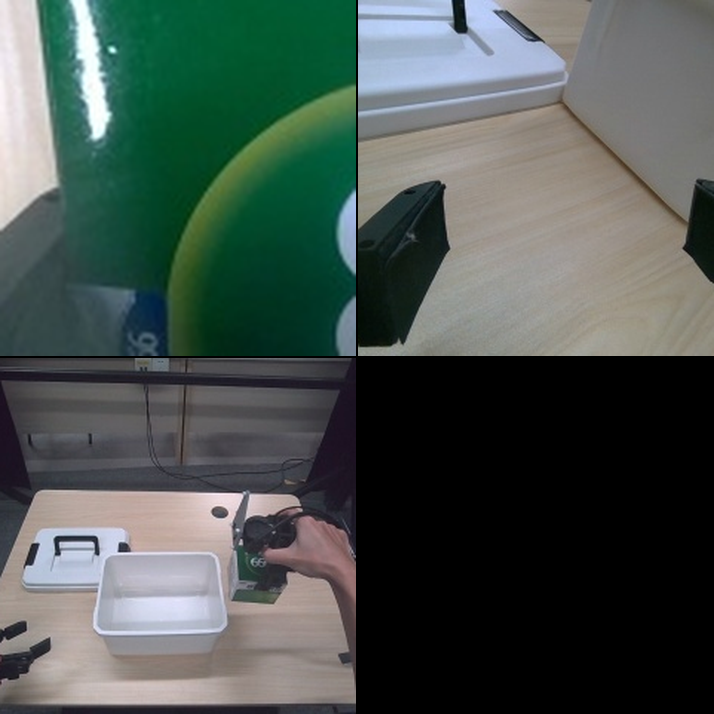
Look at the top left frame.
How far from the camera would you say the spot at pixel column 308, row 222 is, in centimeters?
7 centimeters
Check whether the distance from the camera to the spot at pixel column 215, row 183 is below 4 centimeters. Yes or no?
No
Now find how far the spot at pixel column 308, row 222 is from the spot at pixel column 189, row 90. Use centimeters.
2 centimeters
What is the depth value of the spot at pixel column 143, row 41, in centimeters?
7 centimeters
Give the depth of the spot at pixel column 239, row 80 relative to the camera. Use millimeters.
72 millimeters
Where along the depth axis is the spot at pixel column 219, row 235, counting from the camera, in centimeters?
8 centimeters
